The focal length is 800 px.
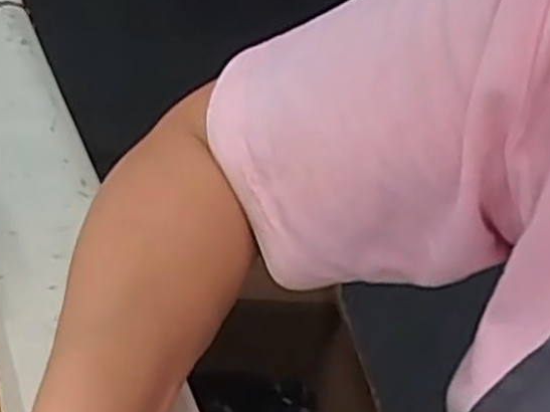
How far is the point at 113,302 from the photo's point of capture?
0.951 feet

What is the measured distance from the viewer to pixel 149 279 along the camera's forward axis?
11.93 inches

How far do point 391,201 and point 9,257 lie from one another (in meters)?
0.187

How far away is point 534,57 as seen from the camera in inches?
10.08

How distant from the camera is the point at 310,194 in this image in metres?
0.323

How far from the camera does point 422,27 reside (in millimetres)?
292

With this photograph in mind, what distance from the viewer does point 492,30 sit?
0.870ft

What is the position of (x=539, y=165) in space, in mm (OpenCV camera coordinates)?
(78, -13, 276)

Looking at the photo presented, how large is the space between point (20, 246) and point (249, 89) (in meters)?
0.141

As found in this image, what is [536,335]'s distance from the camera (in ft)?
0.946

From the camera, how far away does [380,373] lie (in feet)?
3.134

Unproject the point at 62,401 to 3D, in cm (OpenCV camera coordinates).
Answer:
(-6.5, 6.0, 24.0)

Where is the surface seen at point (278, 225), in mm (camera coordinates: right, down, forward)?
(-1, 8, 336)

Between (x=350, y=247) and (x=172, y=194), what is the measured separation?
0.242 feet

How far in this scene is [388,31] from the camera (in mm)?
309

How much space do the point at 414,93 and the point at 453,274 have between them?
0.078 metres
